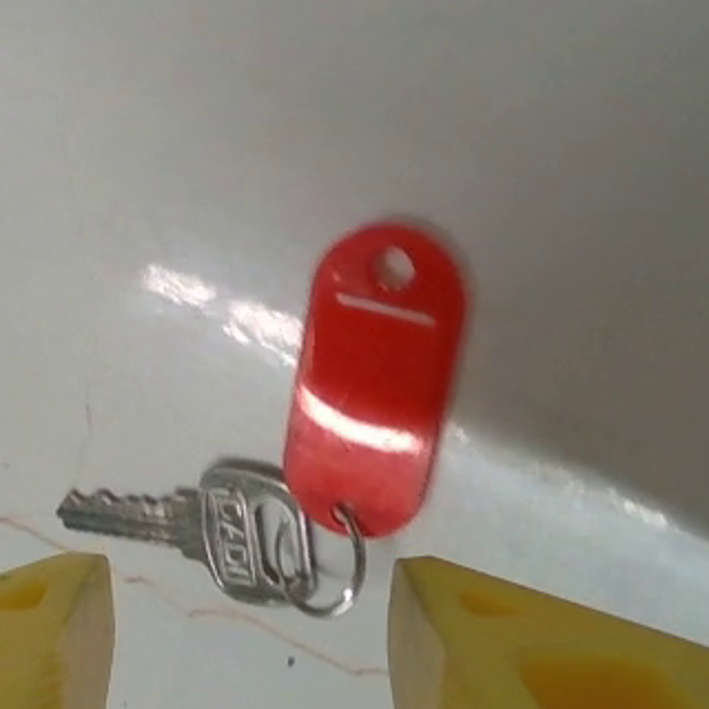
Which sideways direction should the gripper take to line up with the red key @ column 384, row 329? right
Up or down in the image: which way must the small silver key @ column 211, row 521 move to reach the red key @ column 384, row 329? up
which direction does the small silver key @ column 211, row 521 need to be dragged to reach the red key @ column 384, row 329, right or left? right
